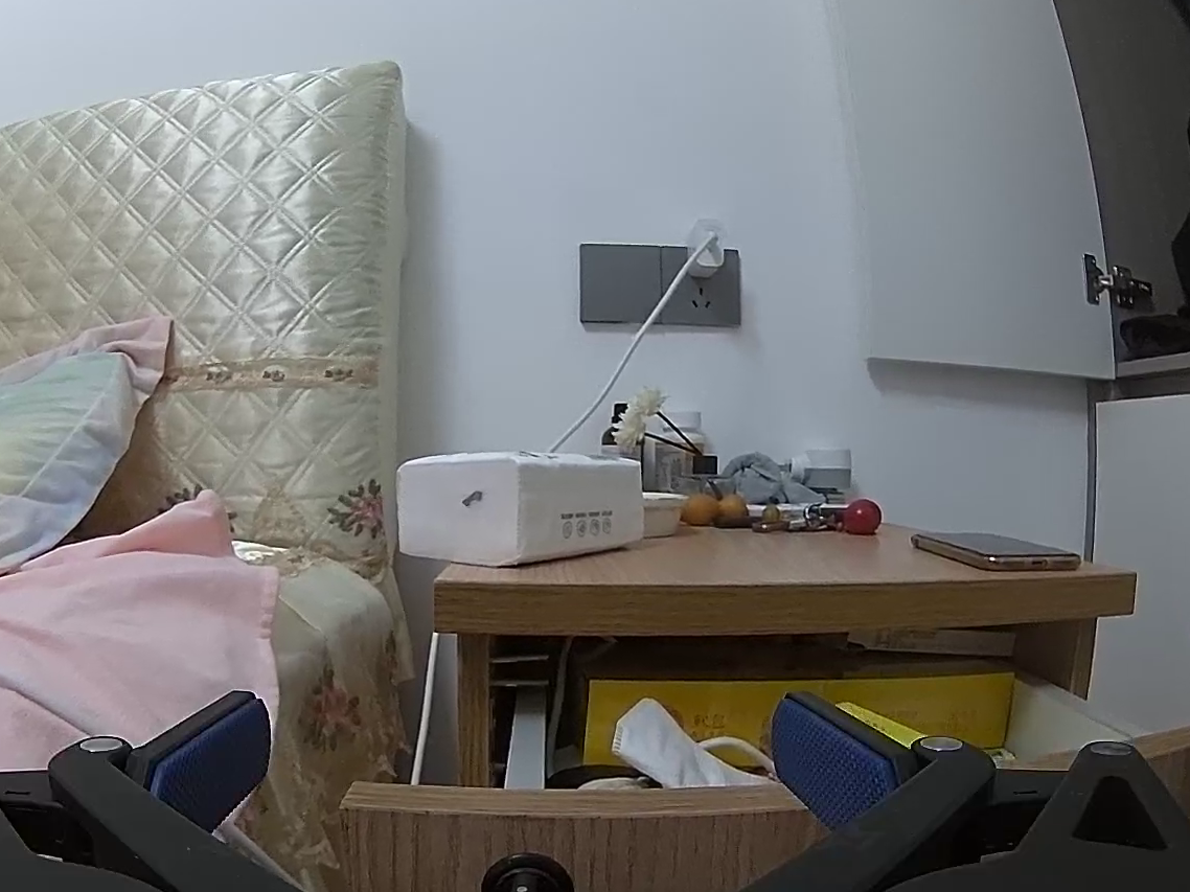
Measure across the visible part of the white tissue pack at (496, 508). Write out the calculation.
Real size ~ 15.3 cm
Edges: (397, 508), (642, 508)
Size in pixels = 642 - 397 = 245 px
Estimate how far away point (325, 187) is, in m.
0.67
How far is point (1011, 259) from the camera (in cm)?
73.7
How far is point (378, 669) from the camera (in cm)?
56.0
